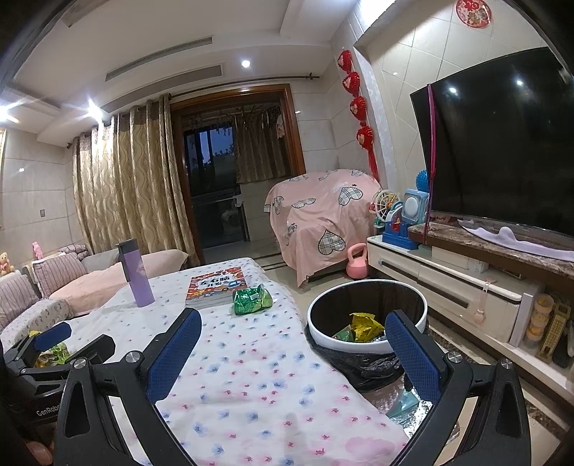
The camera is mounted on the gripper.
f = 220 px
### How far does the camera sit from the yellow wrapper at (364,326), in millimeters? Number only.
362

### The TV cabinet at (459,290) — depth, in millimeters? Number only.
729

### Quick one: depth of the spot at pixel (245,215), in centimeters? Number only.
379.7

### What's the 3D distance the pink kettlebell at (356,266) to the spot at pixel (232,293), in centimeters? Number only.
127.0

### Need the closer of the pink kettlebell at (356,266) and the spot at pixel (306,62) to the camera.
pink kettlebell at (356,266)

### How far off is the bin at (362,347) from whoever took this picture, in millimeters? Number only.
250

